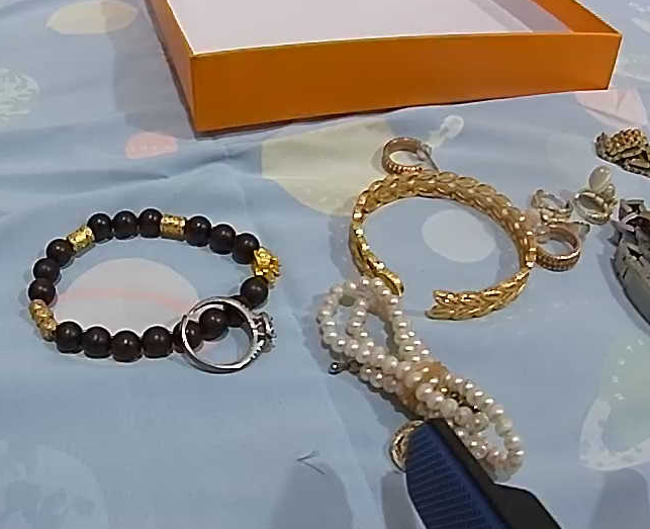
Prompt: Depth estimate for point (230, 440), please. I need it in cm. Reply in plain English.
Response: Point (230, 440) sits about 14.1cm away.

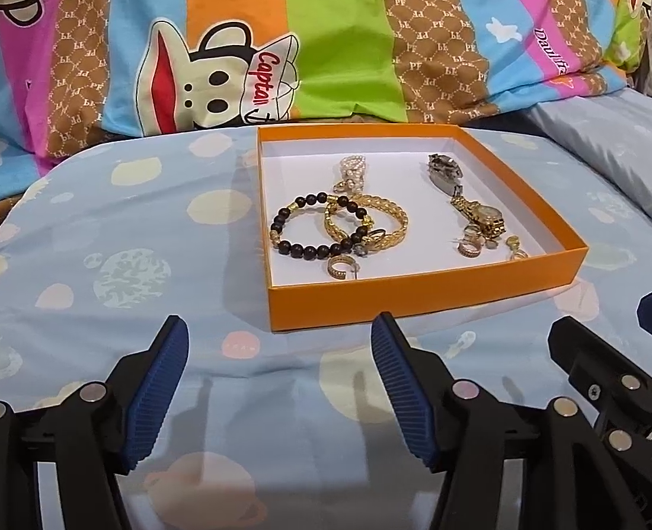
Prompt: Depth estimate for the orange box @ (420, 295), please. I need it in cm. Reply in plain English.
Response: The orange box @ (420, 295) sits about 18.5cm away.

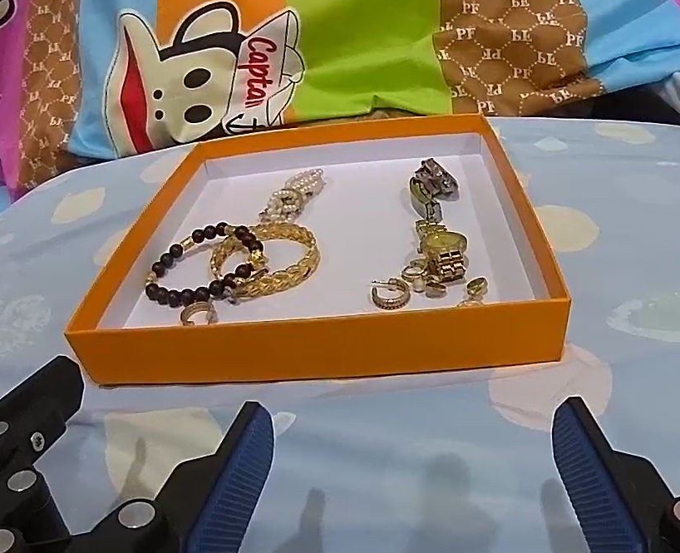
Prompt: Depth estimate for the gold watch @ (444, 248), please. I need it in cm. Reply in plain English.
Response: The gold watch @ (444, 248) sits about 23.4cm away.

